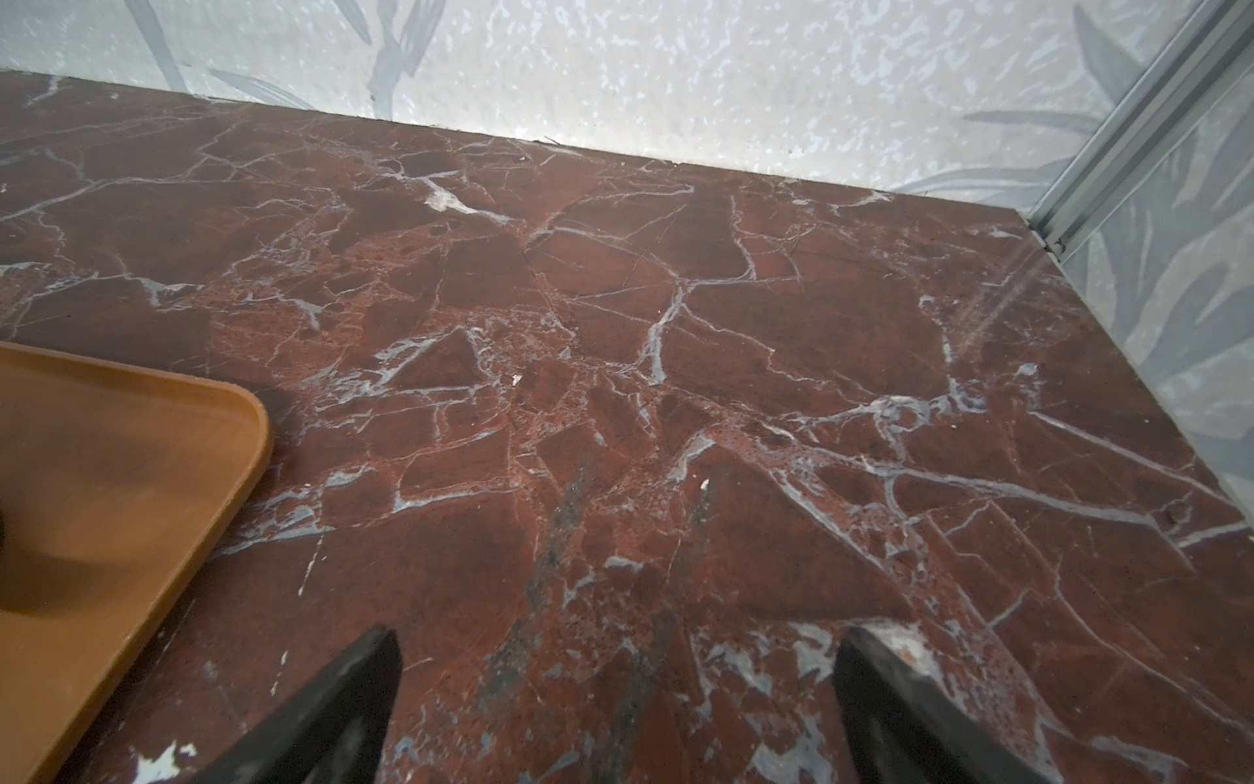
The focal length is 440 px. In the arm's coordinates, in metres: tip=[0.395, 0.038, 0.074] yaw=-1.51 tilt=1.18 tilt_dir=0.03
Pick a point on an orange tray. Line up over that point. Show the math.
Orange tray: at (132, 450)
Where the gripper would land: (594, 700)
Gap right in the image ~ -0.192 m
Gap up in the image ~ 0.082 m
Image right, in the arm's axes = (cos(yaw), sin(yaw)) = (cos(-1.51), sin(-1.51)) = (0.061, -0.998)
Image up, in the arm's axes = (-sin(yaw), cos(yaw)) = (0.998, 0.061)
Move = gap right * image right + gap up * image up = -0.192 * (0.061, -0.998) + 0.082 * (0.998, 0.061) = (0.070, 0.197) m
New position = tip + move = (0.395, 0.038) + (0.070, 0.197) = (0.465, 0.235) m
Distance to move = sqrt(0.070**2 + 0.197**2) = 0.209 m
Lined up already (within 0.02 m)? 0.209 >= 0.02, so no
